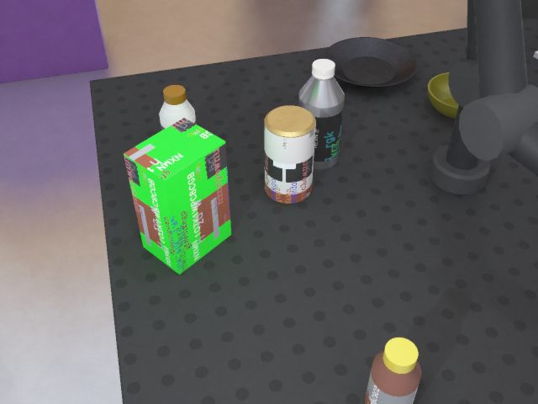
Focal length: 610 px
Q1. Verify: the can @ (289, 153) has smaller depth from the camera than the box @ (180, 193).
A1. no

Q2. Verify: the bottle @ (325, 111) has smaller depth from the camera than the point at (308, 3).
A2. yes

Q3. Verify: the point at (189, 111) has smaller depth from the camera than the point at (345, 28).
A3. yes

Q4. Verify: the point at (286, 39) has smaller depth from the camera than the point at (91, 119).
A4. no

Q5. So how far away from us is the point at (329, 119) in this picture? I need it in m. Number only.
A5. 0.831

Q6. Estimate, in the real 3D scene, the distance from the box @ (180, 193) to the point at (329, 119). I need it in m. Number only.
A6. 0.262

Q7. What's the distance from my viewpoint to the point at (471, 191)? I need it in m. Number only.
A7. 0.842

